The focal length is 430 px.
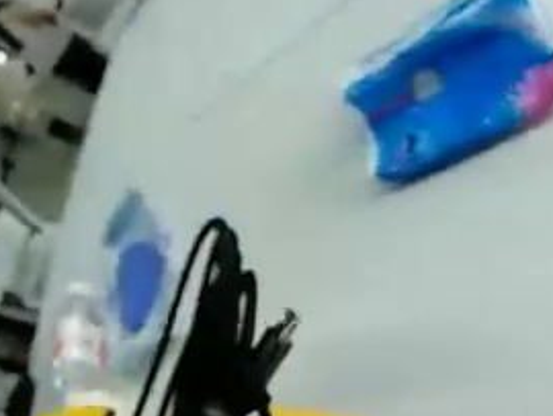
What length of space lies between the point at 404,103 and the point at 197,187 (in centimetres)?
23.5

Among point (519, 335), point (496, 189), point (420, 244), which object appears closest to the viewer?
point (519, 335)

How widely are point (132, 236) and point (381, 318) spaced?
1.054 feet

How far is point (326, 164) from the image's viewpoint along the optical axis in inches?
11.81

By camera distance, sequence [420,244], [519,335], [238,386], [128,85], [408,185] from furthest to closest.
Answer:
1. [128,85]
2. [408,185]
3. [420,244]
4. [519,335]
5. [238,386]

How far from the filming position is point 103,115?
0.827m

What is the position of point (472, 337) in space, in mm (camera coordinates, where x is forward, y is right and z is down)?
(182, 94, 58)

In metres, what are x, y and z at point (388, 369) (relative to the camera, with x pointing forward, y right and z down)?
(0.207, 0.060, 0.081)

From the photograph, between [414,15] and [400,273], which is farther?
[414,15]

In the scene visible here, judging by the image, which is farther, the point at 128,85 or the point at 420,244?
the point at 128,85

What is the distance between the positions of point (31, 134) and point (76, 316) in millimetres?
4204

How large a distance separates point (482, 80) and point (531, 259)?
0.097m

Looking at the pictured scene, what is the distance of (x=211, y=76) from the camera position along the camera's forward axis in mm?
495

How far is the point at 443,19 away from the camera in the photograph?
22.6cm

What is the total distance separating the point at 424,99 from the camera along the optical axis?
239 mm

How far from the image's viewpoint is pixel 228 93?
0.449 m

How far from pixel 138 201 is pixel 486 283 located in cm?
37.3

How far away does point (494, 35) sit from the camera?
20.5cm

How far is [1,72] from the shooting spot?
340.6 cm

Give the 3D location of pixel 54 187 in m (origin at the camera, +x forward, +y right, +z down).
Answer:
(3.946, -2.208, -0.214)

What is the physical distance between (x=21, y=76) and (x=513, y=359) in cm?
435.9

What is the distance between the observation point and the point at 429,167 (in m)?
0.230

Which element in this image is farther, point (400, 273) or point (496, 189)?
point (400, 273)
